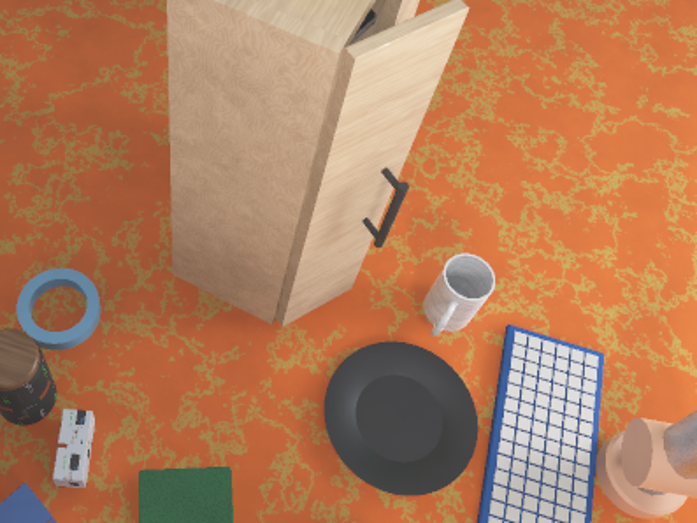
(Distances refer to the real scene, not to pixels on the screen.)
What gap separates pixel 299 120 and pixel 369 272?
0.48 m

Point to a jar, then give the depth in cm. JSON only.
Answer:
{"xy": [16, 376], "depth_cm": 88.1}

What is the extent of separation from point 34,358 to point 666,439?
71.2cm

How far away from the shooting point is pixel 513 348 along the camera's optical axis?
3.780ft

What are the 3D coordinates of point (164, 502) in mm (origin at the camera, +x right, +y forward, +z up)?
(-215, 964, -280)

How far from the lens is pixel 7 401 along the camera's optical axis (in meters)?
0.91

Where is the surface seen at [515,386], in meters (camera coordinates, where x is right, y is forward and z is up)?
(0.211, 1.128, -0.160)

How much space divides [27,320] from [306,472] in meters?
0.41

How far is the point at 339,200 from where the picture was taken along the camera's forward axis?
86.4cm

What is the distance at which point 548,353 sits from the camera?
3.811ft

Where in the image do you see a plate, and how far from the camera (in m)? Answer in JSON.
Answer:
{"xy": [401, 418], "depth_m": 1.093}

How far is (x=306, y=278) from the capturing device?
1.01 meters

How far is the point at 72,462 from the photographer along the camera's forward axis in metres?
0.95

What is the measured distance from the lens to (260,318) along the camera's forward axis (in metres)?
1.12

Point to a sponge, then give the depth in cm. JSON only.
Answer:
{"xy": [185, 502], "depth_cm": 96.9}

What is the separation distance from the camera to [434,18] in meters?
0.67
